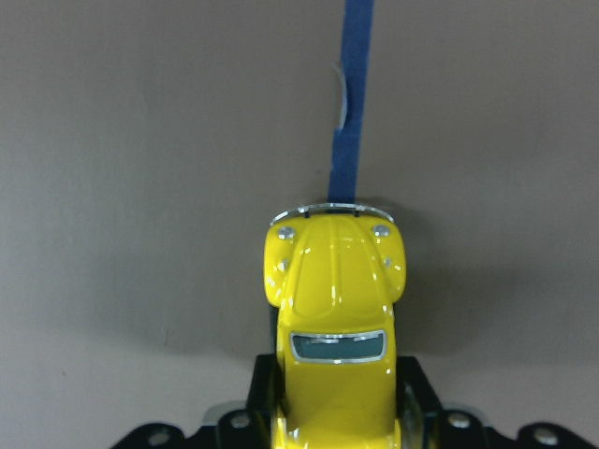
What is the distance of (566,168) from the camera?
0.163 meters

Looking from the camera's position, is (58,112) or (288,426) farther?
(58,112)

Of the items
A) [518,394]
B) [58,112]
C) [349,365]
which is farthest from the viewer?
[518,394]

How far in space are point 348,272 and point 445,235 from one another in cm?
4.9

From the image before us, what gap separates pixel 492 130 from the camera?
160mm

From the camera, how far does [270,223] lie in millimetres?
162

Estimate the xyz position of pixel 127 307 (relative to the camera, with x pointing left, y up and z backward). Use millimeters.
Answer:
(67, -32, -165)

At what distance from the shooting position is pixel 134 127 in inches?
6.08

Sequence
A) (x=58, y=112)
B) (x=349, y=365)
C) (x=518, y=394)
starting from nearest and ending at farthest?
(x=349, y=365) < (x=58, y=112) < (x=518, y=394)

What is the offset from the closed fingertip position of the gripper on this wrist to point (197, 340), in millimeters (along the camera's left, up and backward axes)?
(53, 13, -7)

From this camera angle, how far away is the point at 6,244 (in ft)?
0.525

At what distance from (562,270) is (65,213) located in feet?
0.625

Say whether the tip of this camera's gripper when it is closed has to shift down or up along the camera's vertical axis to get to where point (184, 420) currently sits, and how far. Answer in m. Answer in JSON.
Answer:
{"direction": "down", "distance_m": 0.020}

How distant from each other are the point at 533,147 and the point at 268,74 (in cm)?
10.1

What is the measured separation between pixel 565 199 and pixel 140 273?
164 mm

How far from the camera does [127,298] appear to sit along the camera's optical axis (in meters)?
0.164

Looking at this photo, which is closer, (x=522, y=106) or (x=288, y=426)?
(x=288, y=426)

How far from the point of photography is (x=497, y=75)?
0.156 metres

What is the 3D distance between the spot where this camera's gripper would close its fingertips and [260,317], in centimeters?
3.7

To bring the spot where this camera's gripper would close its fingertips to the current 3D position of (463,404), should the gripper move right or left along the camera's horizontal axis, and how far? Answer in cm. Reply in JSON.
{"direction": "right", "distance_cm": 5.3}

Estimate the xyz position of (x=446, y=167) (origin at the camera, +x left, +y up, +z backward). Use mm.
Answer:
(-53, 21, -161)

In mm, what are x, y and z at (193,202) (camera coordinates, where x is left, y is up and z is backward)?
(41, 8, -159)

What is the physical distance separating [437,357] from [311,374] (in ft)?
0.216

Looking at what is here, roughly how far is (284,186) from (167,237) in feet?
0.156

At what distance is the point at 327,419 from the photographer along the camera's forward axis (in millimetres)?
131

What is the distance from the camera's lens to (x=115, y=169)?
0.514 ft
